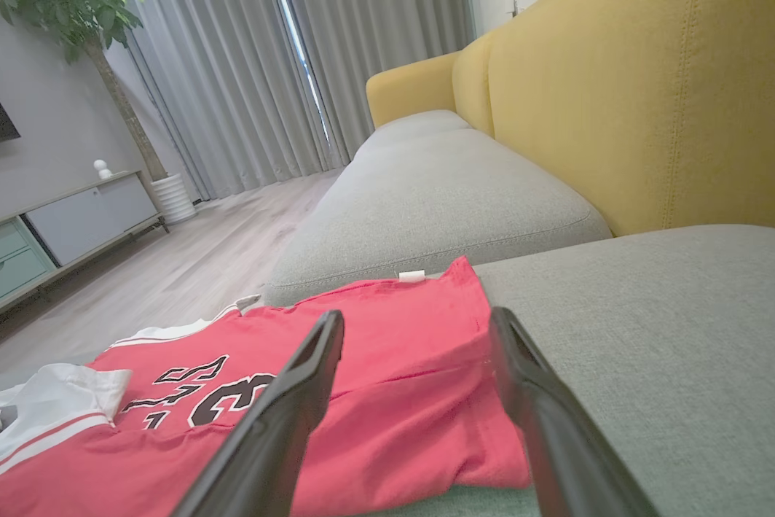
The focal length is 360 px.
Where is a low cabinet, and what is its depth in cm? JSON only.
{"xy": [40, 233], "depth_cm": 176.7}
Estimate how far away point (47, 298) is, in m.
1.957
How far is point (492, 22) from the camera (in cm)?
226.4
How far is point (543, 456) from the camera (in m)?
0.070
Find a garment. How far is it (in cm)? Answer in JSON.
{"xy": [411, 408], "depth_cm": 19.1}
